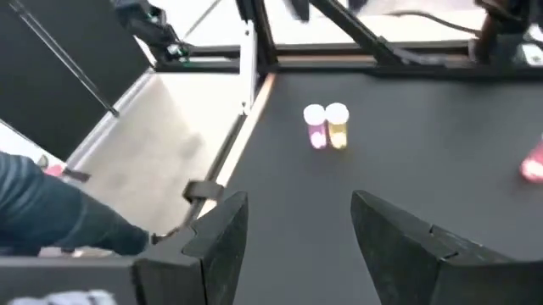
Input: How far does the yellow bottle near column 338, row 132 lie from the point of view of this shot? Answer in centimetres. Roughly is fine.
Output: 36 centimetres
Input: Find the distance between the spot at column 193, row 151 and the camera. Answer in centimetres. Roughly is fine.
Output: 167 centimetres
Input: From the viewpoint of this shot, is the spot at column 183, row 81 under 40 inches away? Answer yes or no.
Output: No
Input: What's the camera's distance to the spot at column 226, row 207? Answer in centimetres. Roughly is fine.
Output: 9 centimetres
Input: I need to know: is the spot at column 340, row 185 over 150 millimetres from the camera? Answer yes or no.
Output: Yes
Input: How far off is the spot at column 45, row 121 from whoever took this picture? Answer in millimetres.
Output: 1695 millimetres
